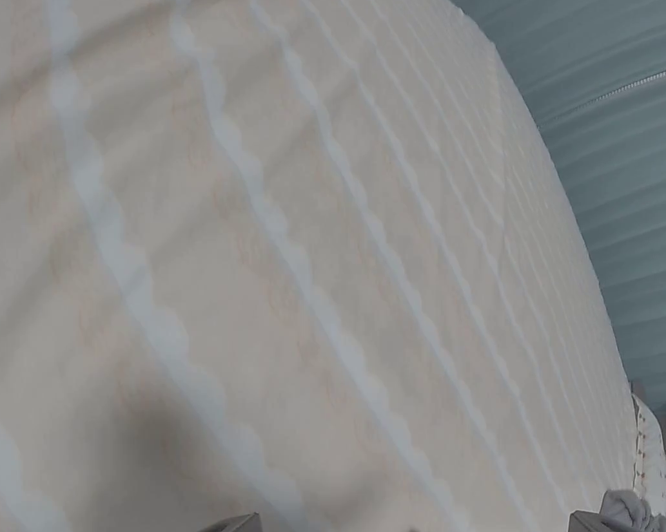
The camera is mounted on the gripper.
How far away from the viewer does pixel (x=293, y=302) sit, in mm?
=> around 174 mm
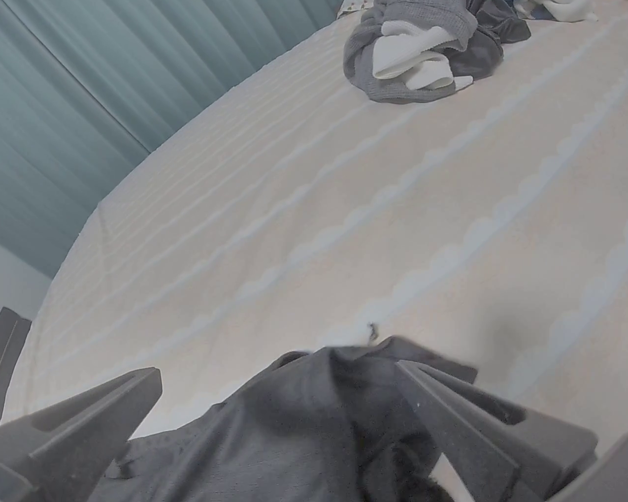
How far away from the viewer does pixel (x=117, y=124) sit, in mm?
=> around 1093 mm
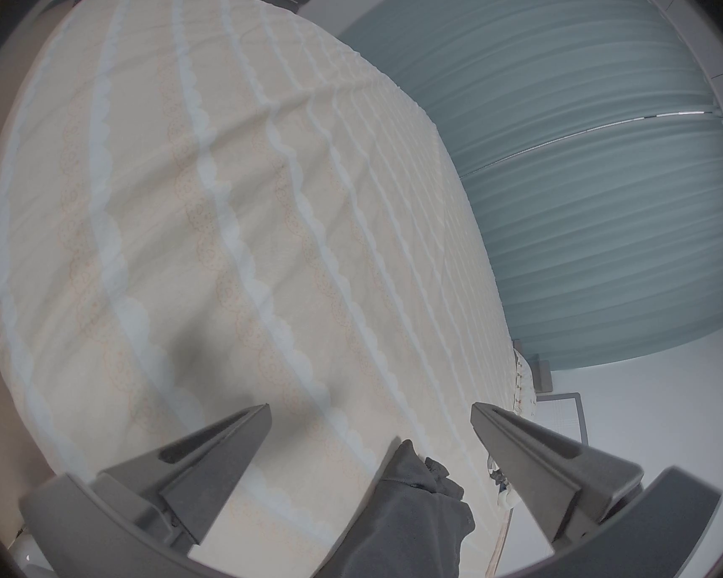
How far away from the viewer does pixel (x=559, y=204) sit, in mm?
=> around 1029 mm
